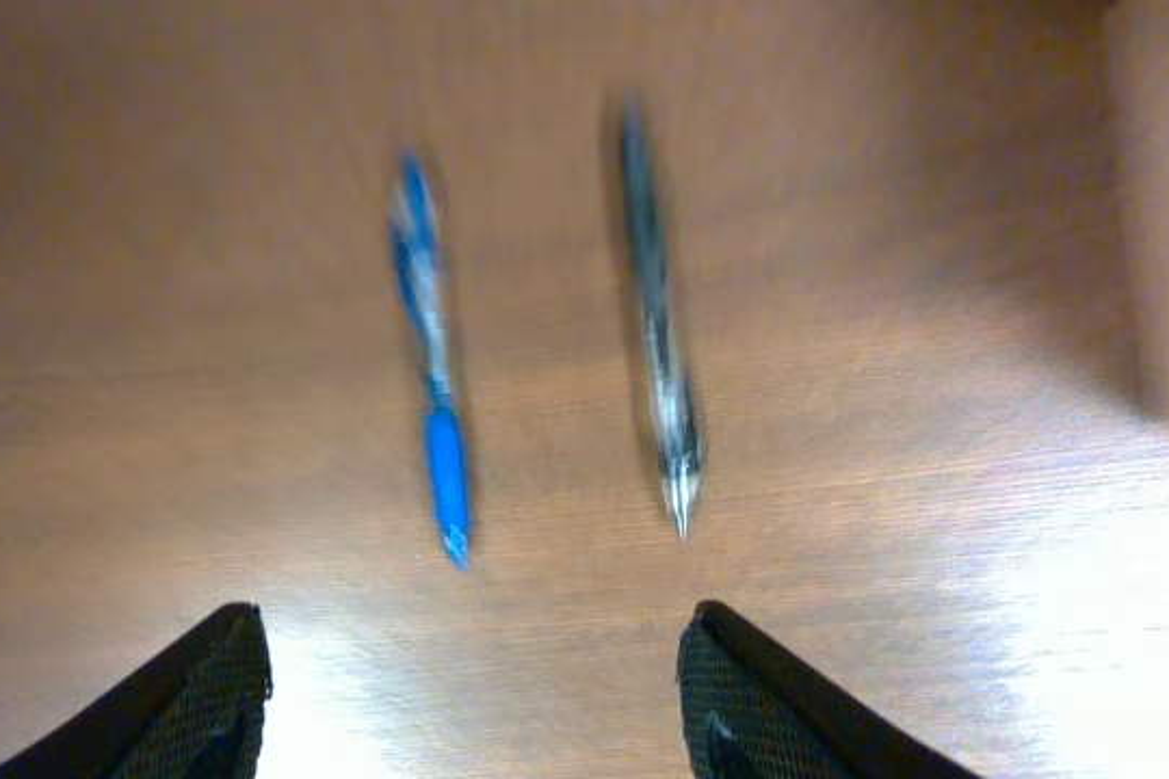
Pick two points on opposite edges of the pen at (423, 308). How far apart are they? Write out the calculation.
Actual size ≈ 14.5 cm
Edges: (405, 157), (455, 563)
Size in the image = √((455 − 405)² + (563 − 157)²) = 409 px
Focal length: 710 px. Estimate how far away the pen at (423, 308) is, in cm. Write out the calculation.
Distance = focal length × actual size / size in the image = 710 × 14.5 / 409 = 25.2 cm
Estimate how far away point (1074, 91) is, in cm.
20.6
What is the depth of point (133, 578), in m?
0.285
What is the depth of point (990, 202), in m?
0.213
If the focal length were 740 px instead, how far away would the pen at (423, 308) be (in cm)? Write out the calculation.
Distance = focal length × actual size / size in the image = 740 × 14.5 / 409 = 26.2 cm
